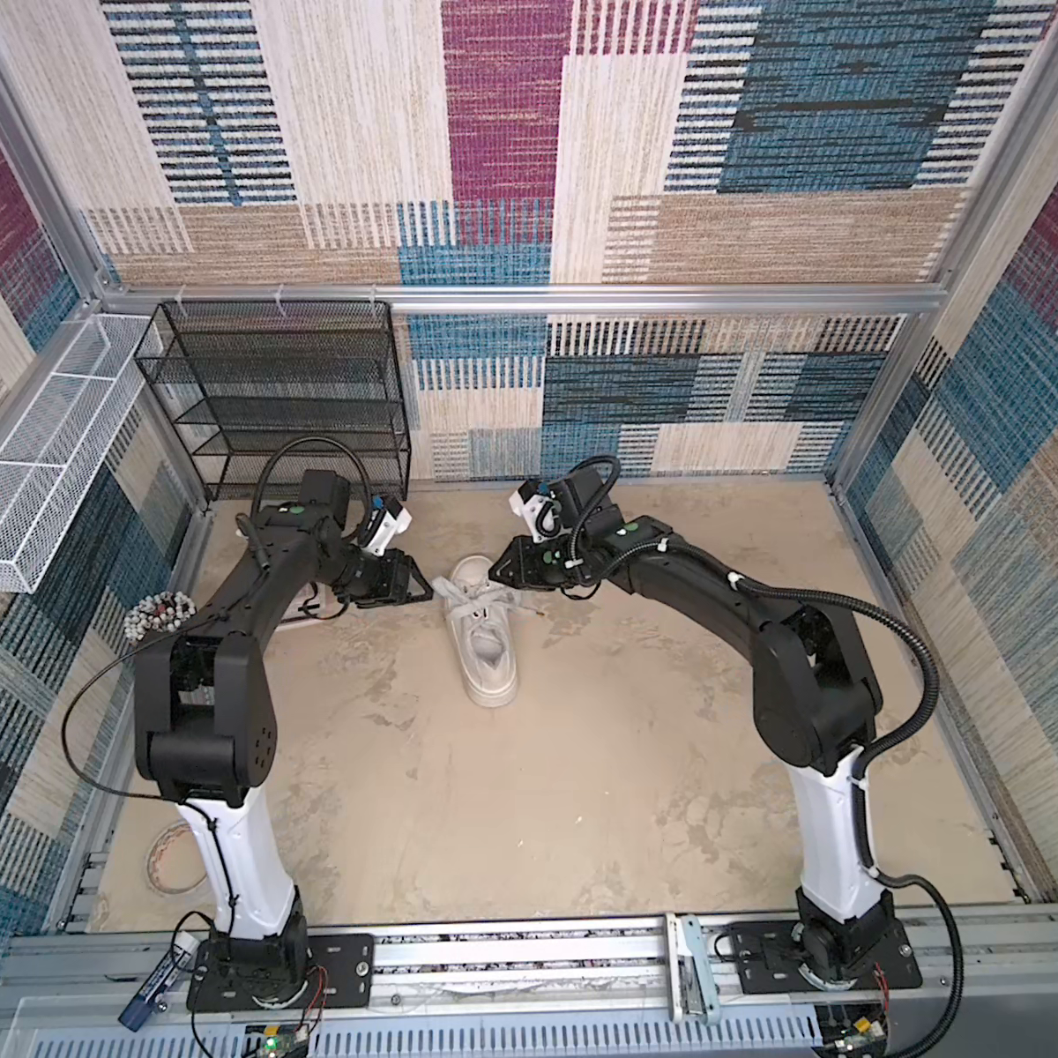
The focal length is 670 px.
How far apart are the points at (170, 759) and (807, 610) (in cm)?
53.4
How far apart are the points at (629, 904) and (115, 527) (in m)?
0.882
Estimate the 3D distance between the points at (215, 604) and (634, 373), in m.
0.780
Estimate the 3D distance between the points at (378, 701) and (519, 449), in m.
0.517
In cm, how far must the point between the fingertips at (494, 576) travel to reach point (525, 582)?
11.3
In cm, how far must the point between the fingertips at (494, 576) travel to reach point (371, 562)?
19.0
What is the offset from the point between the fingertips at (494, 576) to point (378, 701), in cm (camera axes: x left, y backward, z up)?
16.7, -2.4, -18.2
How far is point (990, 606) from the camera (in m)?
0.906
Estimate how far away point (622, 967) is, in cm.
76.5
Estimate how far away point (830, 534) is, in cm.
114.9
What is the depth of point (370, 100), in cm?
77.0
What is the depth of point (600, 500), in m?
0.773
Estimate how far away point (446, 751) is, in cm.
91.6
